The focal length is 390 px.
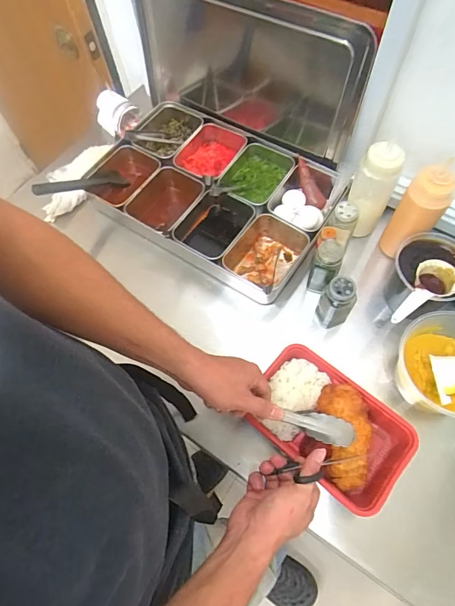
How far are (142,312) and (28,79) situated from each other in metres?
1.192

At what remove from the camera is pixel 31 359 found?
23.1 cm

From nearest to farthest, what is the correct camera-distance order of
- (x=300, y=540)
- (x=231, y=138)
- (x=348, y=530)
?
1. (x=348, y=530)
2. (x=231, y=138)
3. (x=300, y=540)

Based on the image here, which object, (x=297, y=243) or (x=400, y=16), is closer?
(x=400, y=16)

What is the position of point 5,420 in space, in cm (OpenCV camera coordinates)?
(-11.2, 5.9, 19.6)

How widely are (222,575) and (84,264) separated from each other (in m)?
0.325

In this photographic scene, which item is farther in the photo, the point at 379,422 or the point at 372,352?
the point at 372,352

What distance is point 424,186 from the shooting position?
1.785 feet

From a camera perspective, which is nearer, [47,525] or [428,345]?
[47,525]

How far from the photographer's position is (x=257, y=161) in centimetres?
73.3

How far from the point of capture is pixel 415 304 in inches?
20.94

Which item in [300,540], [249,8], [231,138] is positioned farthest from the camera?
[300,540]

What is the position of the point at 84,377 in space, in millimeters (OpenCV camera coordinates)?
(-101, 53, 275)

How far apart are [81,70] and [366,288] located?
87.1 centimetres

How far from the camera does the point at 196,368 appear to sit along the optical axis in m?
0.435

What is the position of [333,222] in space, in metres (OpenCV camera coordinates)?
(0.167, -0.127, 0.613)

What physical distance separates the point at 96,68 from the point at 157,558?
1.019 metres

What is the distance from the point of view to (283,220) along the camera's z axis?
25.69 inches

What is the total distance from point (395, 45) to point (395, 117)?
11.2cm

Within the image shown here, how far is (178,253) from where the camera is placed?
70.5cm

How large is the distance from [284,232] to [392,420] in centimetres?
34.6

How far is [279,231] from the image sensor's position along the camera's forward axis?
0.685 metres

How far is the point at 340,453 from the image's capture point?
50.4 cm
